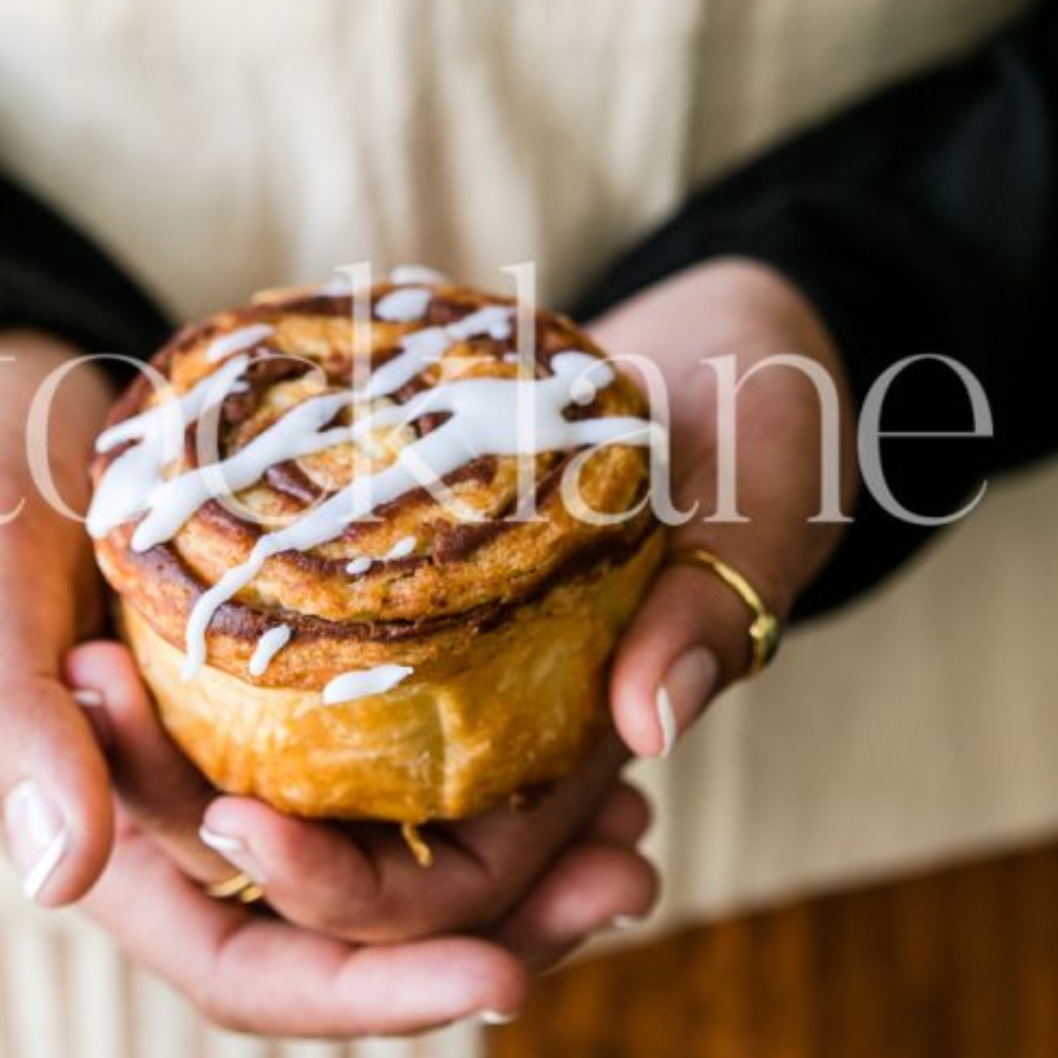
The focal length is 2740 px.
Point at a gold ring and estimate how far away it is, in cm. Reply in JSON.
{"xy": [752, 602], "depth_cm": 44.5}
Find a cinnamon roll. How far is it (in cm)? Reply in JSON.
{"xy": [376, 546], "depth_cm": 41.2}
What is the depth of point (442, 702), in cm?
42.0
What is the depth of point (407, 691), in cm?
41.5
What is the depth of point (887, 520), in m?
0.499
